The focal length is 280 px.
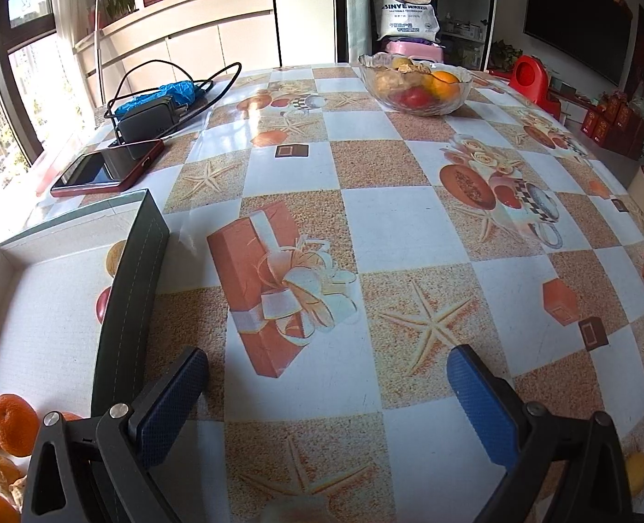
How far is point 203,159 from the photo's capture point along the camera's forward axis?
0.206 metres

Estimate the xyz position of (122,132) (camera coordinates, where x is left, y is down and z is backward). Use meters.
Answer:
(0.217, -0.141, -0.228)

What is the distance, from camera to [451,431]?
0.086 metres

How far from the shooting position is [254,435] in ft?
0.293

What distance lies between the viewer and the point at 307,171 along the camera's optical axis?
0.603 ft

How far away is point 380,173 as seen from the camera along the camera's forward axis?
0.596ft

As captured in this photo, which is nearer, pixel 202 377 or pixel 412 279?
pixel 202 377

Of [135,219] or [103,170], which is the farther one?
[103,170]

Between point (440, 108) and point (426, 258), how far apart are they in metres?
0.180

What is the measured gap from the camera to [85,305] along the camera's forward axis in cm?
12.2

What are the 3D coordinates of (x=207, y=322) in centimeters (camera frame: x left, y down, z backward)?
(5.2, 2.7, -11.9)

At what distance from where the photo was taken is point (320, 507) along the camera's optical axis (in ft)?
0.235

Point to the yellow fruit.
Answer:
(637, 466)

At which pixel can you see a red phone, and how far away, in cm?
(103, 171), 20.7 cm

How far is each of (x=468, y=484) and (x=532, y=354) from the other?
0.067m

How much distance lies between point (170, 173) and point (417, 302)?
0.205 metres

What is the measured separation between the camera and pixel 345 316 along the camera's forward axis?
4.70 inches

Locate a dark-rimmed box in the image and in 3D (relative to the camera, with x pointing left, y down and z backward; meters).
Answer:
(134, 285), at (0.086, 0.010, -0.110)

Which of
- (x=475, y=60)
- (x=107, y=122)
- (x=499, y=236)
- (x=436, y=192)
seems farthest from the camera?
(x=475, y=60)

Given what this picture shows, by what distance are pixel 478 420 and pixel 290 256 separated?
0.360ft

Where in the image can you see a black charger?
[149,116]

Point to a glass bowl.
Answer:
(414,83)
